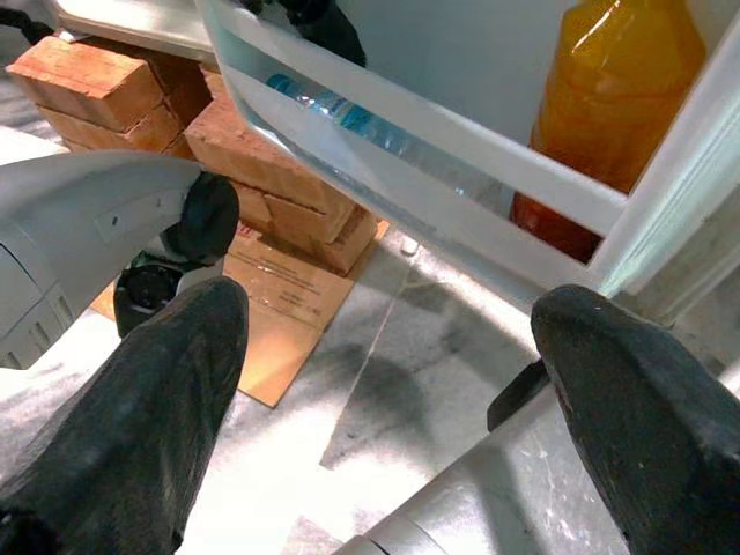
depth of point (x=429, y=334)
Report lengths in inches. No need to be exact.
Point (x=429, y=334) sits about 27 inches away.

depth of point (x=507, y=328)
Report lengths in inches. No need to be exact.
Point (x=507, y=328) sits about 27 inches away.

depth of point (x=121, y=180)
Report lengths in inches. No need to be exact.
Point (x=121, y=180) sits about 13 inches away.

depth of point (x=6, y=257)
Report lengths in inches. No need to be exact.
Point (x=6, y=257) sits about 9 inches away.

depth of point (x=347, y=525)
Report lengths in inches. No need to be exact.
Point (x=347, y=525) sits about 22 inches away.

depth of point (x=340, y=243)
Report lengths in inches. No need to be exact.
Point (x=340, y=243) sits about 28 inches away.

